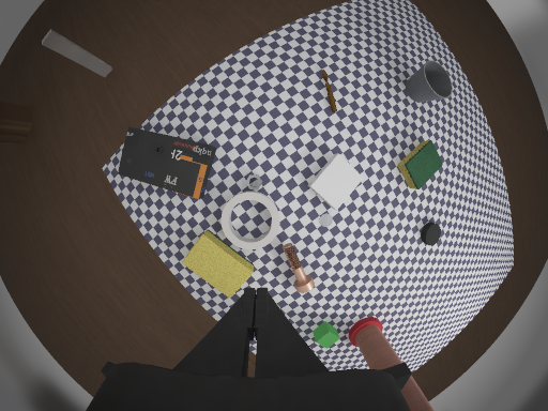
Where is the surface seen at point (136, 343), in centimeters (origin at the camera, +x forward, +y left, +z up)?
(138.6, 125.0, -125.0)

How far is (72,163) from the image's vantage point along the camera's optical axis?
3.736 feet

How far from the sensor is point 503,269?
18.19 inches

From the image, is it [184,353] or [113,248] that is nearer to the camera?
[113,248]

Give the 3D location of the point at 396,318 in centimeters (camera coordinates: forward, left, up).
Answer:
(44.8, -32.3, -29.8)

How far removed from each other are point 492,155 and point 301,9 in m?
1.47

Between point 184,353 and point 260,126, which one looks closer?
point 260,126

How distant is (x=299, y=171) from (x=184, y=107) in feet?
0.83

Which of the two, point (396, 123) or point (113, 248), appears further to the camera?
point (113, 248)

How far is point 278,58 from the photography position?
349 mm

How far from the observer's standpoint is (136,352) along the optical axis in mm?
1406

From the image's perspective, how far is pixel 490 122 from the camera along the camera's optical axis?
1.21 m

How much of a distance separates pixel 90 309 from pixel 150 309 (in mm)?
801

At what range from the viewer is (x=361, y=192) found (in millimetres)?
394

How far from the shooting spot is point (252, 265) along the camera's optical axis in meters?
0.39

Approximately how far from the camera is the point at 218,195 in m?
0.39

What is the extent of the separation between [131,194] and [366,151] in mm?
483
